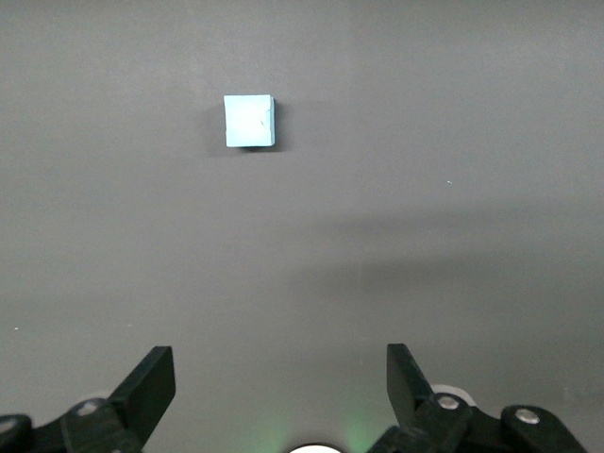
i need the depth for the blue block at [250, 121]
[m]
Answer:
Roughly 0.465 m.
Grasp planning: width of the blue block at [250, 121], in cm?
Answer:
roughly 6.3 cm
